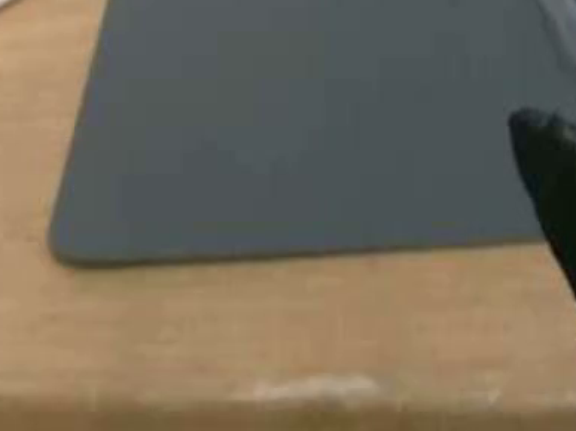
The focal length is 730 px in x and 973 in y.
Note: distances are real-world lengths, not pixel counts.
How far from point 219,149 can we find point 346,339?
2.60 inches

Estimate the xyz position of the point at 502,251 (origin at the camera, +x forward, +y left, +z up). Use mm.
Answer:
(192, -51, -6)

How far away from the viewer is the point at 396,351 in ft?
0.57

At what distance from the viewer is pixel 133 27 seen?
270mm

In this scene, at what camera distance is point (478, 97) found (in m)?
0.23

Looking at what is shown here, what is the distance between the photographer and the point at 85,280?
0.622 feet

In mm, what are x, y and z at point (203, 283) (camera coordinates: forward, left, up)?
(188, 22, -13)

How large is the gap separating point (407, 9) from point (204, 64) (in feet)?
0.24

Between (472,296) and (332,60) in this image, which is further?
(332,60)

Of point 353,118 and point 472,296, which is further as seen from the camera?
point 353,118

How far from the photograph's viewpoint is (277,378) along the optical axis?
0.17m

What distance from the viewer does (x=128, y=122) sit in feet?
0.76

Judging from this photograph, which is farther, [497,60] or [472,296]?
[497,60]

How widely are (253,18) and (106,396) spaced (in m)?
0.14

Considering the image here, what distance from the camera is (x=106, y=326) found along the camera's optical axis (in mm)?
180

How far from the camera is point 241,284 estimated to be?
0.19m

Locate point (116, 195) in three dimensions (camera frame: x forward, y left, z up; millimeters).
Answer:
(208, 50, 4)

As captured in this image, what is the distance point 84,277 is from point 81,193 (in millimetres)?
26

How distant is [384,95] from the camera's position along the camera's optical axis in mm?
235

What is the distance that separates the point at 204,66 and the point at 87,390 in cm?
10.9

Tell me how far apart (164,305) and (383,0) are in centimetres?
13.4
